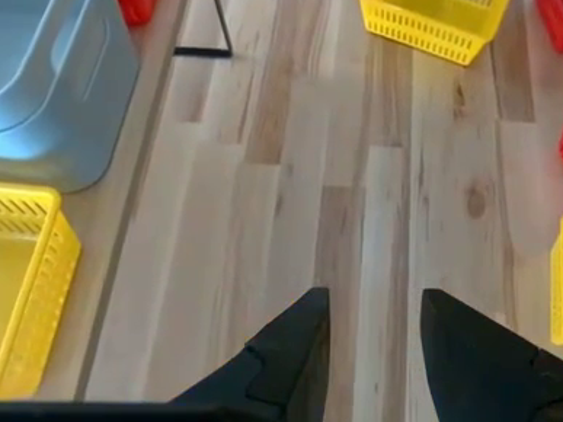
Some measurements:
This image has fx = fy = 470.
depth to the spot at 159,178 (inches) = 20
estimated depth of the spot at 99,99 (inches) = 12
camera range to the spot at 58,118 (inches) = 11
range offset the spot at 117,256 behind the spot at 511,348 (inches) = 10
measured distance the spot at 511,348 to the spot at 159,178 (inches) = 18
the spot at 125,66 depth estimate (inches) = 13
